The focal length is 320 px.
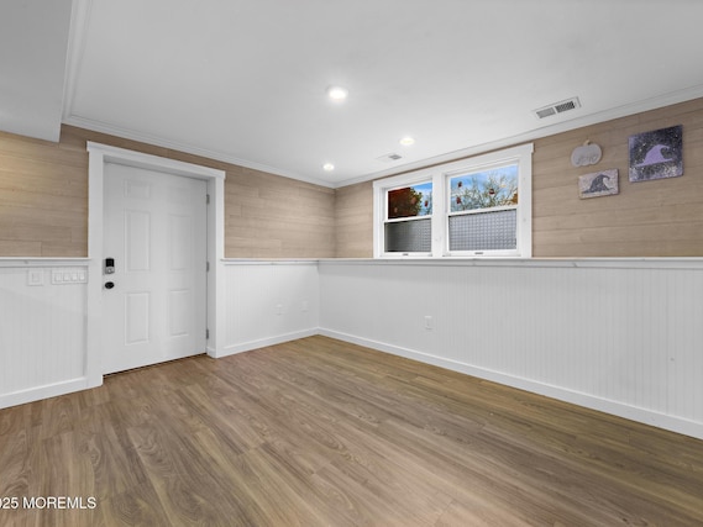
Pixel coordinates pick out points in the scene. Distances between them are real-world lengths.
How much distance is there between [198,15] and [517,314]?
121 inches

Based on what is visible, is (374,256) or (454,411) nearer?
(454,411)

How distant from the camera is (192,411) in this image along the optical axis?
2489 millimetres

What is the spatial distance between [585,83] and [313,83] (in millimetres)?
1930

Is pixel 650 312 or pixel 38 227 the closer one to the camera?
pixel 650 312

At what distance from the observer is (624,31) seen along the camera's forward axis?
5.51ft

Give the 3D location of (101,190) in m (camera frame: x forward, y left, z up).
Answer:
(3.08, 2.28, 0.67)

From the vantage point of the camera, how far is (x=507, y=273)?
2.86 metres

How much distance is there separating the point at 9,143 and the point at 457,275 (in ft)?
13.2

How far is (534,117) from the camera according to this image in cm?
272

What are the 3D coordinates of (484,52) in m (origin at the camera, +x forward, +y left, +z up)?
(1.90, -0.81, 1.28)

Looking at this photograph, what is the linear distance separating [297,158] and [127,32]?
222 centimetres

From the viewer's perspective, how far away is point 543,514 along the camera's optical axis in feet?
4.60

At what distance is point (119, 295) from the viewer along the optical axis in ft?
11.1

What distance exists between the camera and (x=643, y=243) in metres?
2.46

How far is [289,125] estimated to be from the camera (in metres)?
3.01

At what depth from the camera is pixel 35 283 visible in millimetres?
2777

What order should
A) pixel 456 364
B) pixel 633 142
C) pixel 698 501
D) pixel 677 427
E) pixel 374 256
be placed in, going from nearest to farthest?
pixel 698 501 → pixel 677 427 → pixel 633 142 → pixel 456 364 → pixel 374 256

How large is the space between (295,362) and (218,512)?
208cm

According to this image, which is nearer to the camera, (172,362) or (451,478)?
(451,478)

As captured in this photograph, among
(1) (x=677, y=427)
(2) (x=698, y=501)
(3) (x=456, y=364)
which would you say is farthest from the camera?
(3) (x=456, y=364)

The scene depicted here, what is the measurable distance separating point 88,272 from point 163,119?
1526mm

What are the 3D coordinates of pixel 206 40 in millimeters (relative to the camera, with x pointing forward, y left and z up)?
(1872, 815, 1274)
